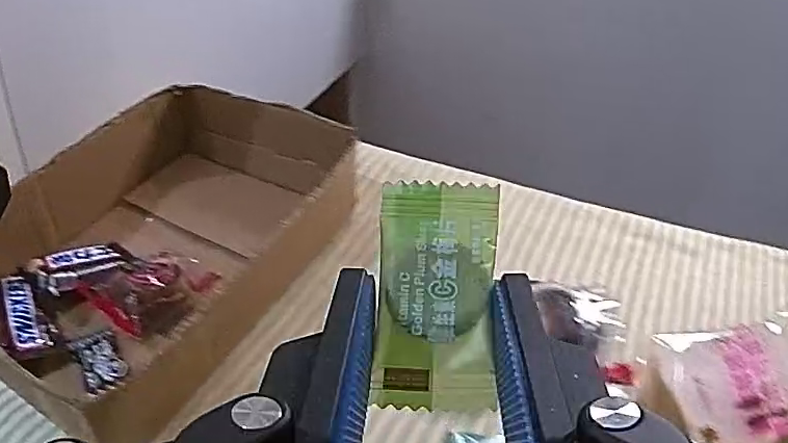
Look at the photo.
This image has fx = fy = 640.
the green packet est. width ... 0.019 m.
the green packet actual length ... 0.042 m.
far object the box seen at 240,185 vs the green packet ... The box.
